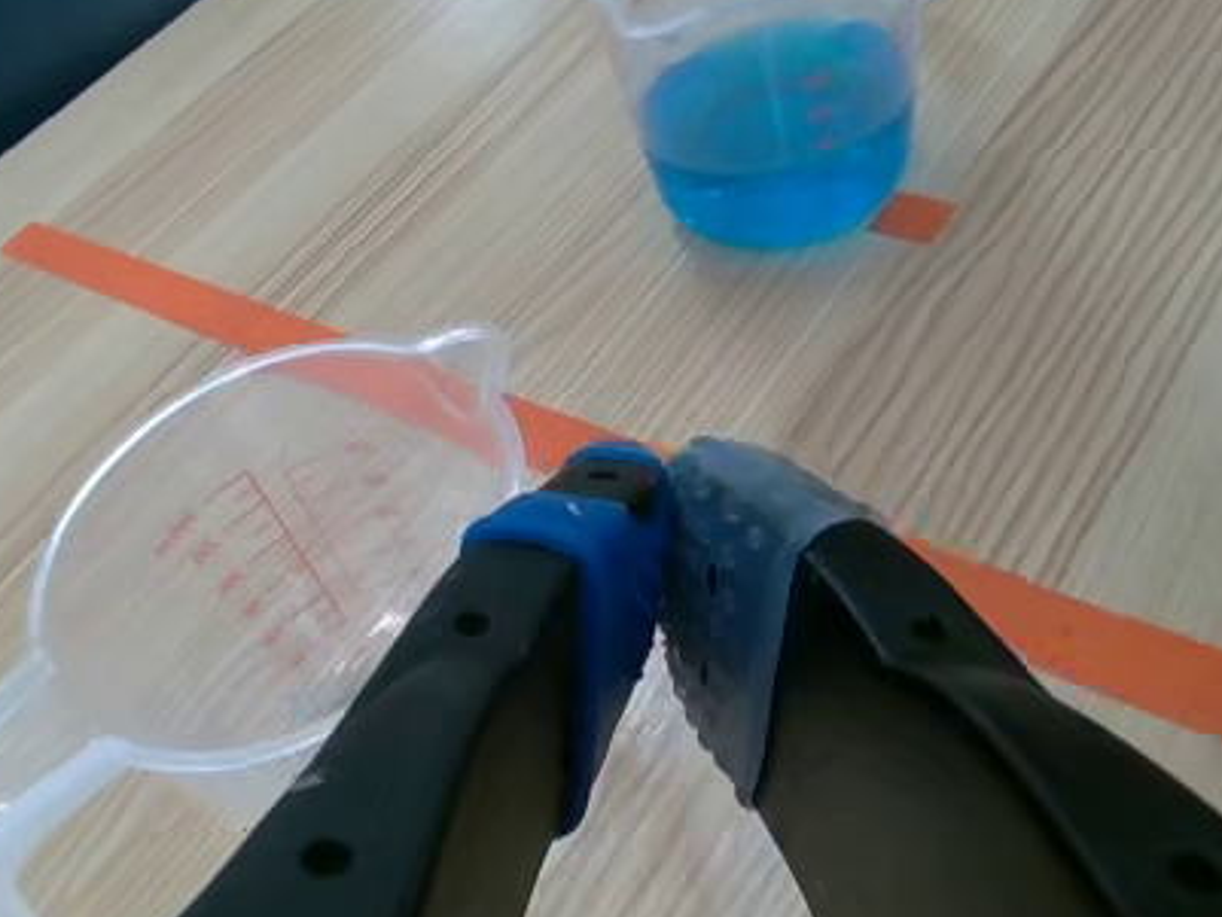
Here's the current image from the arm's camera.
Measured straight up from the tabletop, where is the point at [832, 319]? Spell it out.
Zero millimetres.
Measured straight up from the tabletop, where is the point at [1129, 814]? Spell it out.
One hundred sixty-three millimetres.
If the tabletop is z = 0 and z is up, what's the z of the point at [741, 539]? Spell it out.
One hundred forty-eight millimetres.
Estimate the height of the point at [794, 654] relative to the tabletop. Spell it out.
One hundred forty-five millimetres.
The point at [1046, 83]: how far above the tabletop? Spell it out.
Zero millimetres.
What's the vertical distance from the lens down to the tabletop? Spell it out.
Two hundred thirty millimetres.
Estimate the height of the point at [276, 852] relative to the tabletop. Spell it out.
One hundred seventy-four millimetres.
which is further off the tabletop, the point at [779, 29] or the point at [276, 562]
The point at [779, 29].
